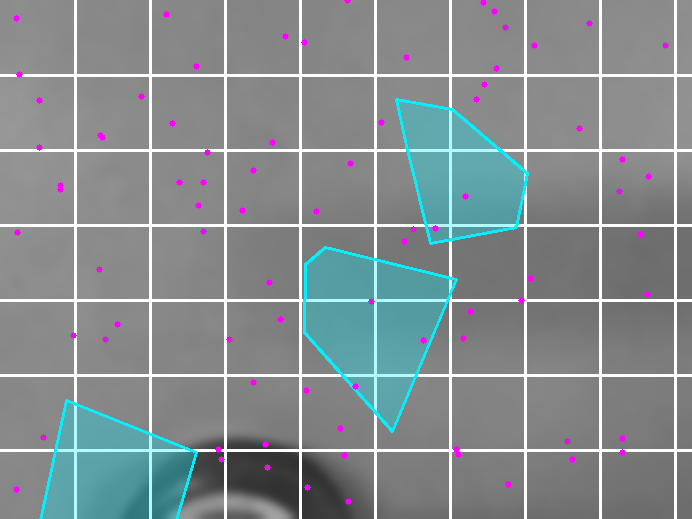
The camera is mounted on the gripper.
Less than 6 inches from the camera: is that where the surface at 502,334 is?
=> No
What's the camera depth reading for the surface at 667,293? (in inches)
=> 8.6 inches
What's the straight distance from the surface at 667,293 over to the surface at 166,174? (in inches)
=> 4.3 inches
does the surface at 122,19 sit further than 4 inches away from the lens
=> Yes
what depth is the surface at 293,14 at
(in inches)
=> 8.4 inches
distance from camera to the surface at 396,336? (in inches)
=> 8.5 inches
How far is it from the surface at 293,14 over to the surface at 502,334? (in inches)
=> 3.2 inches
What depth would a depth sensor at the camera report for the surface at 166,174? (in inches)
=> 8.4 inches
